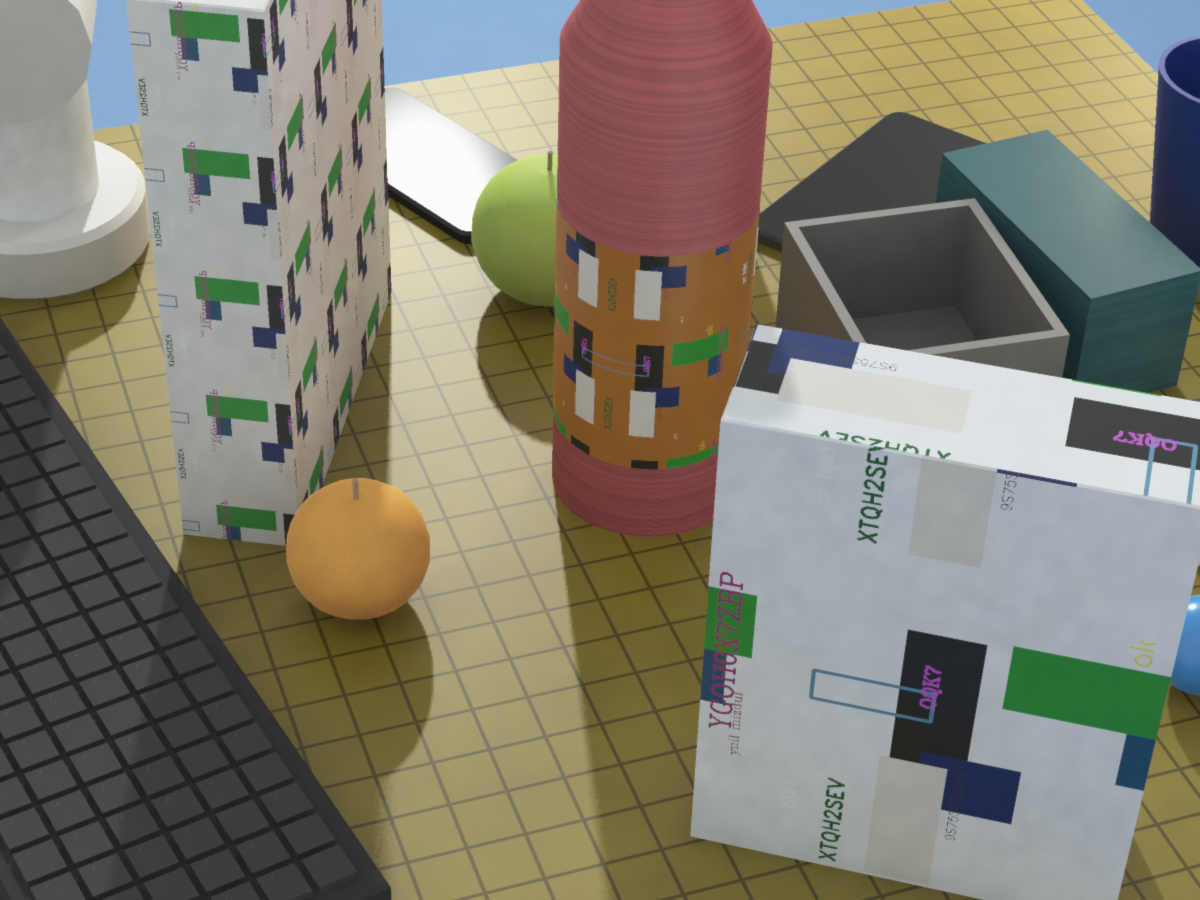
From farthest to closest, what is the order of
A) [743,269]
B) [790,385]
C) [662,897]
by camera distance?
[743,269], [662,897], [790,385]

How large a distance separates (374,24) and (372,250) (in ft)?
0.378

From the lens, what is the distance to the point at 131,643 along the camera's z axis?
1028 millimetres

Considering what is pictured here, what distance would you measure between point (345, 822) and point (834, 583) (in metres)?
0.226

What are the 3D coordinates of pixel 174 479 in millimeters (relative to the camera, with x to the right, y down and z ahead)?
(-199, 14, 1139)

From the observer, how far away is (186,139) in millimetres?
973

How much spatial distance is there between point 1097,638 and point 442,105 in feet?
2.192

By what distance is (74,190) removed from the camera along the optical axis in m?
1.243

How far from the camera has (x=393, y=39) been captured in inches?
107.28

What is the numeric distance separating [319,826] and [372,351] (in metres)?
0.335

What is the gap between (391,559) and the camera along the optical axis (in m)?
1.034

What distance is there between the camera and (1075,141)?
1.395 m

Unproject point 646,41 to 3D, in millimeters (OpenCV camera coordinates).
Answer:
(18, -162, 967)

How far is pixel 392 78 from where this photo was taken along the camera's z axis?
2658 mm

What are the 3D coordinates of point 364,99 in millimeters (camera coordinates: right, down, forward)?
(-110, -164, 1139)

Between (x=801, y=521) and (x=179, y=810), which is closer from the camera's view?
(x=801, y=521)

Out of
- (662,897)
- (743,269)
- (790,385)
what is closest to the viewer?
(790,385)

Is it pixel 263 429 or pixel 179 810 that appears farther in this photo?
pixel 263 429

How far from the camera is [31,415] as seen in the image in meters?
1.146

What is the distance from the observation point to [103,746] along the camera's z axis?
3.217 ft

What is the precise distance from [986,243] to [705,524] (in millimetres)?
214

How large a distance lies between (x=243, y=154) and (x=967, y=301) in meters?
0.427
